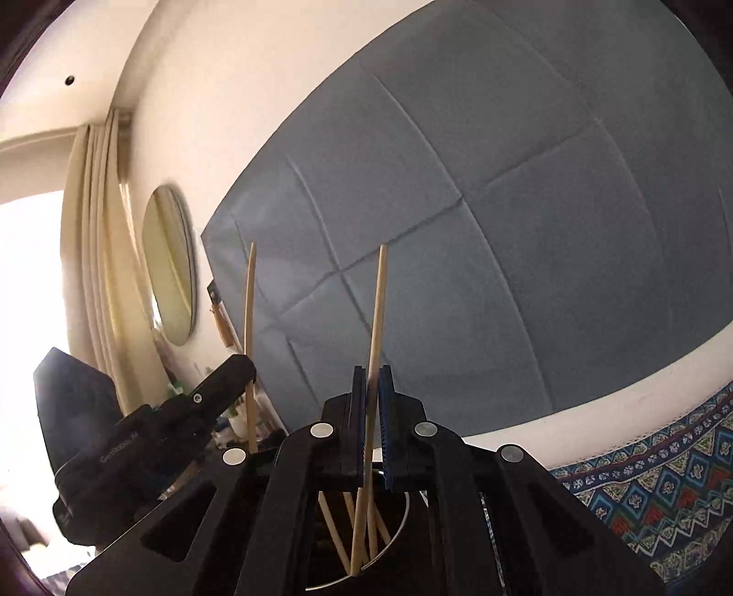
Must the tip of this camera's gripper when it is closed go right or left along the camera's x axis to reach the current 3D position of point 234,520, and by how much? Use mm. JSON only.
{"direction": "left", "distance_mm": 33}

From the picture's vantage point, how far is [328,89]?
0.355 meters

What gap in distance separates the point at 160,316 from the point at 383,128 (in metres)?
1.148

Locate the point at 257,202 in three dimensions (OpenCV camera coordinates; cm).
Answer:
(-21.2, -20.1, 49.5)

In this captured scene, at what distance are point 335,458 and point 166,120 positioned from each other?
1219 millimetres

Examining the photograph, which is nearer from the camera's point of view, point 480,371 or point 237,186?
point 480,371

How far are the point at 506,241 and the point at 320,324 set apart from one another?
319 millimetres

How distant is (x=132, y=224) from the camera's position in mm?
1067

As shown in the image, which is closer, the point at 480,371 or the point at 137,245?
the point at 480,371

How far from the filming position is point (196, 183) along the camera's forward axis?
24.34 inches

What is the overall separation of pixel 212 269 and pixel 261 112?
1.318 ft

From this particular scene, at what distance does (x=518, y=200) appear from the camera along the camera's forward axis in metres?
0.269

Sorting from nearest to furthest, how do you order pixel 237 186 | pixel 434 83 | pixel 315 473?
1. pixel 315 473
2. pixel 434 83
3. pixel 237 186

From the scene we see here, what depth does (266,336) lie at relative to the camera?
0.569 metres

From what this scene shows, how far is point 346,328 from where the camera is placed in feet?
1.455

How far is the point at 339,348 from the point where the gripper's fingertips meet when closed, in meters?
0.337

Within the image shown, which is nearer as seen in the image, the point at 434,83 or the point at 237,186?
the point at 434,83

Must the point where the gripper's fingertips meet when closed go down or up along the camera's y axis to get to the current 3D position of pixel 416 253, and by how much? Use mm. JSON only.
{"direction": "up", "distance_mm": 103}

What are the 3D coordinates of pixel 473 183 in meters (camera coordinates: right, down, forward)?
(0.126, -0.143, 0.292)

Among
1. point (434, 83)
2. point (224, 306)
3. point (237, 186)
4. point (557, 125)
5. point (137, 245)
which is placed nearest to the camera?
point (557, 125)

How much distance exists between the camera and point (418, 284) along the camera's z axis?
362mm

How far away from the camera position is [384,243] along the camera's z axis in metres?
0.374

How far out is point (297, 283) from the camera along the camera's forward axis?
48.0 centimetres

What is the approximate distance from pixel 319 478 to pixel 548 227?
0.318 metres

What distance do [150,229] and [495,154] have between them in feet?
3.835

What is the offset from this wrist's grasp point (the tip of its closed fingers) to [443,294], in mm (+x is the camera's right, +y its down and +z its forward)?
(97, -50, 216)

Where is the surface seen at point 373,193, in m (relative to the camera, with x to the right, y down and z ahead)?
(0.010, -0.153, 0.365)
